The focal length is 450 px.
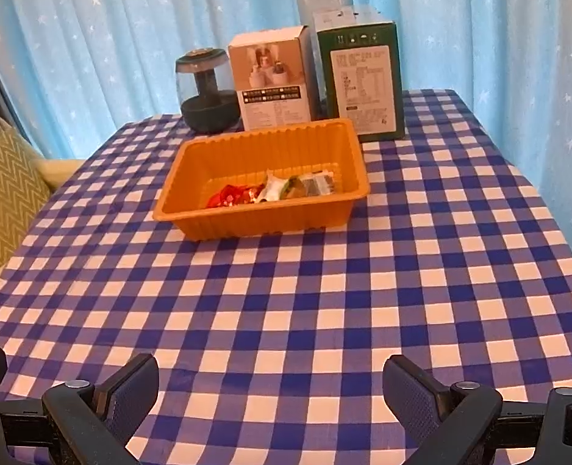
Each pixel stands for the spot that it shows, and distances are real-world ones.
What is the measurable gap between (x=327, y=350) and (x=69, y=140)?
1.467m

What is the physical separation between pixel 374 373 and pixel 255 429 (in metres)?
0.119

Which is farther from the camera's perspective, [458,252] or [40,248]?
[40,248]

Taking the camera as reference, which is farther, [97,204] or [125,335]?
[97,204]

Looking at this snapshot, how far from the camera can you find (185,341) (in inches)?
18.61

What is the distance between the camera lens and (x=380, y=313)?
0.462 metres

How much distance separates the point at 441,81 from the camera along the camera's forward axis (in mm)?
965

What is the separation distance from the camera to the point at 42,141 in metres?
1.592

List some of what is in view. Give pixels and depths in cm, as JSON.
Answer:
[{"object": "orange tray", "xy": [266, 215], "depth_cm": 57.4}, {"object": "worktop", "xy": [303, 307], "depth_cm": 48.9}, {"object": "dark jar", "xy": [208, 91], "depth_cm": 91.6}]

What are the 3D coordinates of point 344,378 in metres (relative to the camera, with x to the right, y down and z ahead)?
(0.055, 0.134, 0.404)

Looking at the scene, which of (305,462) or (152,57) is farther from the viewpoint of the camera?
(152,57)

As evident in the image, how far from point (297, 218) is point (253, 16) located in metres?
0.722

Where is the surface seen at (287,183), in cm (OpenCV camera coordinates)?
(0.2, -7.1, 66.2)

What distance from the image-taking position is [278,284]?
525mm

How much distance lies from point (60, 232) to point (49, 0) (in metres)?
1.011

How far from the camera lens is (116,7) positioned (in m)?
1.149

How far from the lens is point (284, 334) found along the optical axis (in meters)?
0.460

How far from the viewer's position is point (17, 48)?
1357 mm
